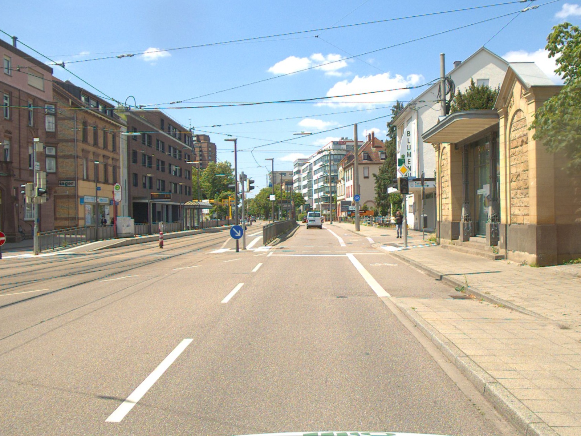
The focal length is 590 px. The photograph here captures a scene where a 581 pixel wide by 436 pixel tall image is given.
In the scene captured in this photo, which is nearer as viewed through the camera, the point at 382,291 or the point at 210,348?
the point at 210,348

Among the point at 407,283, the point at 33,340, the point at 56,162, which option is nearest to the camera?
the point at 33,340

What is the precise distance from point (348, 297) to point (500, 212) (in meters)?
9.77

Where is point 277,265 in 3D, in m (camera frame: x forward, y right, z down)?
(18.85, -0.42, 1.46)

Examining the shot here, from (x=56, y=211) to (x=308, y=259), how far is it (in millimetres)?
44959

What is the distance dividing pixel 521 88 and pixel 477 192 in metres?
8.38

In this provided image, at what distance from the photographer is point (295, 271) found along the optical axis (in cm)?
1692

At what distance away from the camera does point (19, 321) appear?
9.15 meters

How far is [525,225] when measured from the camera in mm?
16171

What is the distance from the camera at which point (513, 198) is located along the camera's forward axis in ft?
55.7

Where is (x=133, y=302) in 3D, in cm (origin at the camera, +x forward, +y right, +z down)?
(1130, -298, 152)

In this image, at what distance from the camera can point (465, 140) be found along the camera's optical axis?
22.6 metres

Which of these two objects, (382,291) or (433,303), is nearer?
(433,303)

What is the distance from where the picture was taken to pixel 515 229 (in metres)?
16.8

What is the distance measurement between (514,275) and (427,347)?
25.9 feet

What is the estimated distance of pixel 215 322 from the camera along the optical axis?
8.56 meters

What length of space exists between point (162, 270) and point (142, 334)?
10.9 metres

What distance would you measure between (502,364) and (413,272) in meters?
11.2

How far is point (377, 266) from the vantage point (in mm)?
19010

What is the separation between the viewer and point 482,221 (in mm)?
22486

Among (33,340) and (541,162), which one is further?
(541,162)

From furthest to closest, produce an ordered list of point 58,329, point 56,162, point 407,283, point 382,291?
point 56,162 > point 407,283 > point 382,291 > point 58,329

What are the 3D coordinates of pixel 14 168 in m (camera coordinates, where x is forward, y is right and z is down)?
(47.07, -21.61, -3.67)
